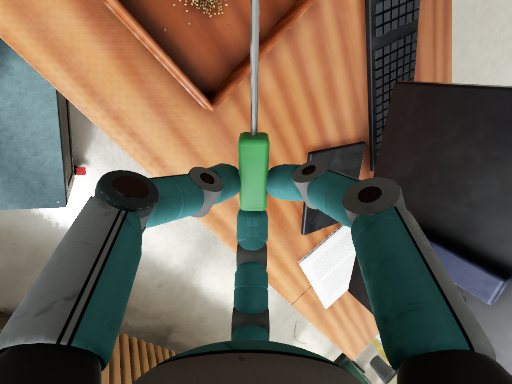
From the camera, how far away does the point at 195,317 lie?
5.418ft

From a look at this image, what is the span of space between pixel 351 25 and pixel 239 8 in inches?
9.16

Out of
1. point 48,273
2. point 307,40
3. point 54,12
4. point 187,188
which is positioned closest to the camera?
point 48,273

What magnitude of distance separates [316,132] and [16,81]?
2.389ft

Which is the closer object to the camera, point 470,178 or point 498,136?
point 498,136

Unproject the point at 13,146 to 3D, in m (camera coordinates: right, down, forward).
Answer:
(-0.633, -0.119, 0.649)

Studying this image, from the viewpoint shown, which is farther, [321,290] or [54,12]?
[321,290]

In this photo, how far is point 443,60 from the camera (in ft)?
2.06

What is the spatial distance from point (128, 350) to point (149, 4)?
1.45m

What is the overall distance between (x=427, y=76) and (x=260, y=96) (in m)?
0.48

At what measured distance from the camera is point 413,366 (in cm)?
5.4

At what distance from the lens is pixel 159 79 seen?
352 millimetres

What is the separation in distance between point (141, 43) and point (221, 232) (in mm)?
346

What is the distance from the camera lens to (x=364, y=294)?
1.941ft

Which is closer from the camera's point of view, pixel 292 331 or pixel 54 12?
pixel 54 12

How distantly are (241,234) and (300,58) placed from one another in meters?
0.39

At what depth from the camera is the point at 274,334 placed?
220.8 cm

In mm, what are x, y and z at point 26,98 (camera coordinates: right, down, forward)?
(-576, -235, 624)

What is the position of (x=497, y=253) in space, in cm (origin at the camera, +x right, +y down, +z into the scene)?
(33.4, 8.5, 34.4)

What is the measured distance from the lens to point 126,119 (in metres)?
0.35

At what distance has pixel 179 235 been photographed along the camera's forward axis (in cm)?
134.1

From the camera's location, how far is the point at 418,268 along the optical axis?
67mm

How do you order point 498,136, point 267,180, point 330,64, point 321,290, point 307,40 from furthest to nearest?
point 321,290 > point 330,64 > point 307,40 > point 498,136 > point 267,180
